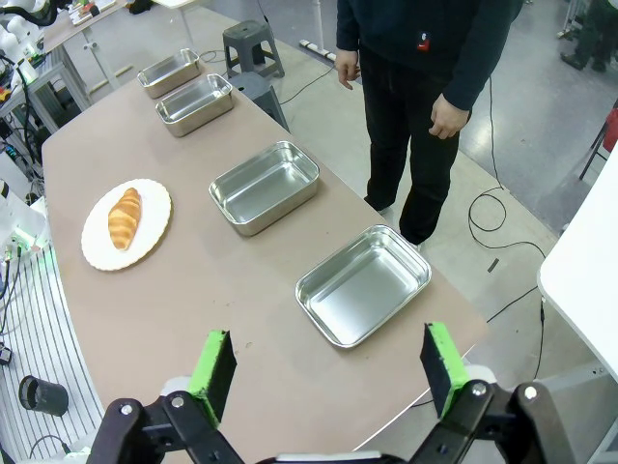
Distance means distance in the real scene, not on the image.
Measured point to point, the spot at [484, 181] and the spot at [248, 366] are 167 centimeters apart.
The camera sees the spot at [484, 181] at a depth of 171 centimeters.
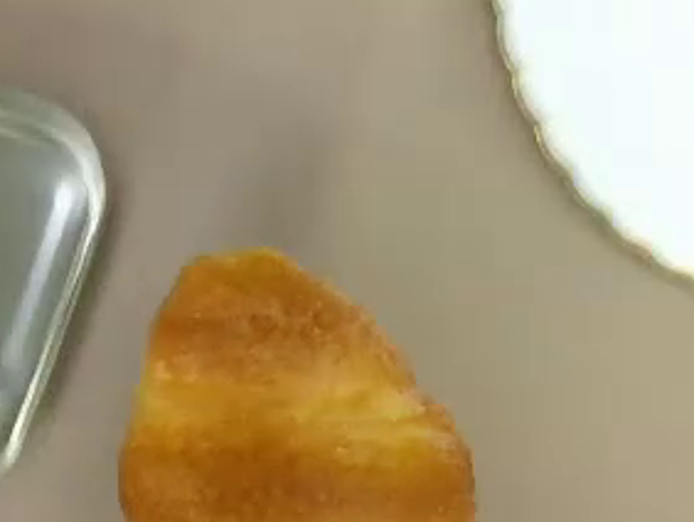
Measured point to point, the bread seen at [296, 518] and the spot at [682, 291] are 26 centimeters apart.
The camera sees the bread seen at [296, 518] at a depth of 10 centimeters.
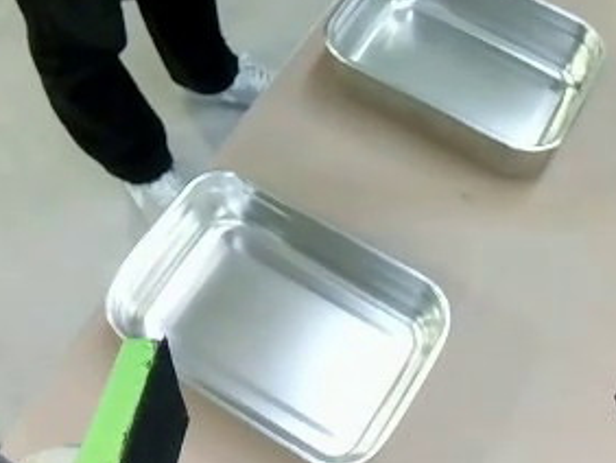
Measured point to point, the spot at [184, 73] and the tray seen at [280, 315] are 106 centimeters apart.
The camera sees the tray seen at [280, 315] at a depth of 52 centimeters.
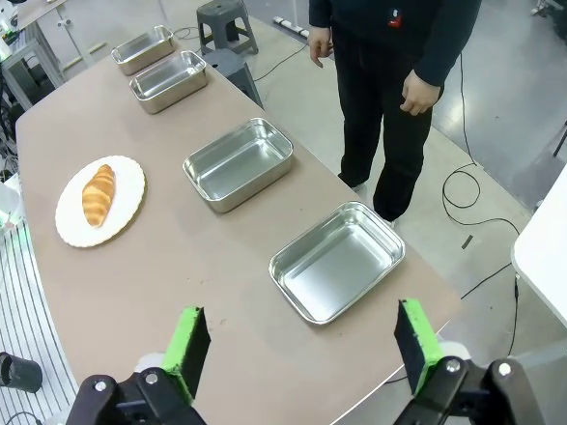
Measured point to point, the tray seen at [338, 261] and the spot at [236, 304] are 18 centimeters apart.
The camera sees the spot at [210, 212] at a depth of 62 centimeters.
